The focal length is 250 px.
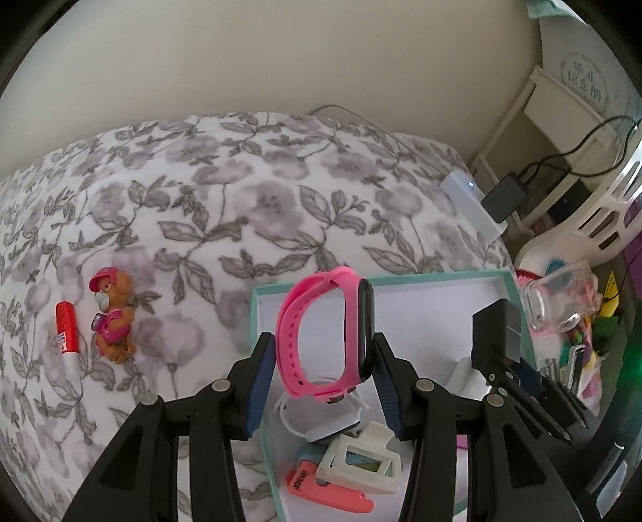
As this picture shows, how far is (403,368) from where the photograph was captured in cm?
8.4

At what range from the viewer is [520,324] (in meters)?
0.15

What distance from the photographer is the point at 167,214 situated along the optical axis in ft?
0.70

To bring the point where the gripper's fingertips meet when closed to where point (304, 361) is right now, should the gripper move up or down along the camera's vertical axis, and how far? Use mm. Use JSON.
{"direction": "down", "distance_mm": 30}

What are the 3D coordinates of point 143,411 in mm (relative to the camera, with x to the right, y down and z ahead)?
(-57, 44, 55)

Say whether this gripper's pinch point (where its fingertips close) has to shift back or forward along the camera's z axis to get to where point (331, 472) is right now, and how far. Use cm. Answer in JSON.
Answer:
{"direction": "back", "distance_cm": 2.3}

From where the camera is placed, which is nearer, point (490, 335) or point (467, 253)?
point (490, 335)

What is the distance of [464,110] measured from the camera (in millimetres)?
334

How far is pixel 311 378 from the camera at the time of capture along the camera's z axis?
17.3cm

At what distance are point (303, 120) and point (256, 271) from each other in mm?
263

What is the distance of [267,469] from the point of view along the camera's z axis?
0.12 m

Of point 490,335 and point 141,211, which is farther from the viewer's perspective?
point 141,211

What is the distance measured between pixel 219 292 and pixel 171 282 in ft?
0.15

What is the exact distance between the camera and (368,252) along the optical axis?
0.24m

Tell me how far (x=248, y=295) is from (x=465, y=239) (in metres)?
0.27

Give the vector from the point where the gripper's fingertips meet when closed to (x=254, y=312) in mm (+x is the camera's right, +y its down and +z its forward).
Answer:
(-44, -10, 32)

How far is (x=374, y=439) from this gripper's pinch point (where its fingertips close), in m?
0.08

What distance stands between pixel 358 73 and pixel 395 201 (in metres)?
0.24

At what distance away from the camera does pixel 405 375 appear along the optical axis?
0.261 feet

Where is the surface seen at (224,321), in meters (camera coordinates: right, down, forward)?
(-0.076, 0.036, 0.184)

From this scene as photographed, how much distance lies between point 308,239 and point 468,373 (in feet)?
0.63

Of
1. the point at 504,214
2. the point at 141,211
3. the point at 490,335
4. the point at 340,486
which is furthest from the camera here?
the point at 504,214

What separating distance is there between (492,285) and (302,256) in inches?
9.04

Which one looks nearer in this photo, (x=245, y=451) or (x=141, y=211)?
(x=245, y=451)

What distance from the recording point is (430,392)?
0.224ft

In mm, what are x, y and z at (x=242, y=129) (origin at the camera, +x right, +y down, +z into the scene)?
(-109, -205, 290)

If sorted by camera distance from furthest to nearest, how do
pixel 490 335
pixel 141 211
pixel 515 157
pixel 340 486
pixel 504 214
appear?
pixel 515 157, pixel 504 214, pixel 141 211, pixel 490 335, pixel 340 486
